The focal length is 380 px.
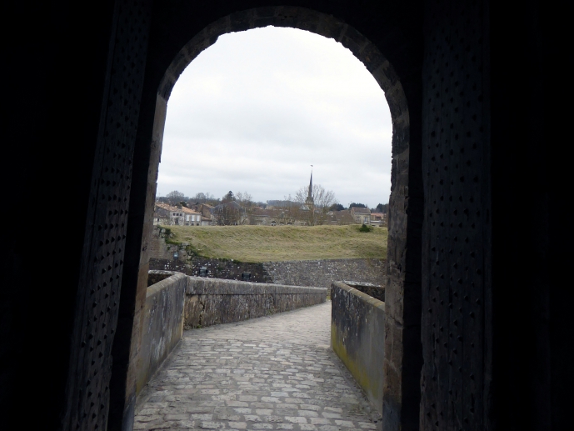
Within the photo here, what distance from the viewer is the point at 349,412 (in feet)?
11.0

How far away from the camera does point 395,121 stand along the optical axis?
3.02 m

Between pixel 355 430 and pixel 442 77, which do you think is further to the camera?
pixel 355 430

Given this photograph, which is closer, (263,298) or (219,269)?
(263,298)

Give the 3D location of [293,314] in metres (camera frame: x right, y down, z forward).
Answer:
(0.20, 2.98, 11.38)

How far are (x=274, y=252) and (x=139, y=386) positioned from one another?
28.8 metres

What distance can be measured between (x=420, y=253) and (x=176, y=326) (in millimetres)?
3724

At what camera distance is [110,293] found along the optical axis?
86.4 inches

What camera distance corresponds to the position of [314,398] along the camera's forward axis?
11.9ft

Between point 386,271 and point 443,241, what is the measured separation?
86cm

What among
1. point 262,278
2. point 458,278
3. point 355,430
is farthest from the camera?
point 262,278

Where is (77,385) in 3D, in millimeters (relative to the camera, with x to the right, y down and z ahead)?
(-994, 808, 1818)

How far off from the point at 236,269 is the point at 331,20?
25160 millimetres

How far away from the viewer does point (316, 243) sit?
119ft

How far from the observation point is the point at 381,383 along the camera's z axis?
10.8 feet

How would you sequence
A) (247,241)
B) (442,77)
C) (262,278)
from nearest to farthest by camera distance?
1. (442,77)
2. (262,278)
3. (247,241)

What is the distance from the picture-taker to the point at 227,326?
24.9ft

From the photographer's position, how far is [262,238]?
35140 mm

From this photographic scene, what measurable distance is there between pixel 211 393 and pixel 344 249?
101 ft

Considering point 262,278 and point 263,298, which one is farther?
point 262,278

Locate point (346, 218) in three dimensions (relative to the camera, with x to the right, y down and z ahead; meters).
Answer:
(10.03, 0.43, 63.16)

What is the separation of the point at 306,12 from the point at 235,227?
33004mm

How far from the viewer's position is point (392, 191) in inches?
121
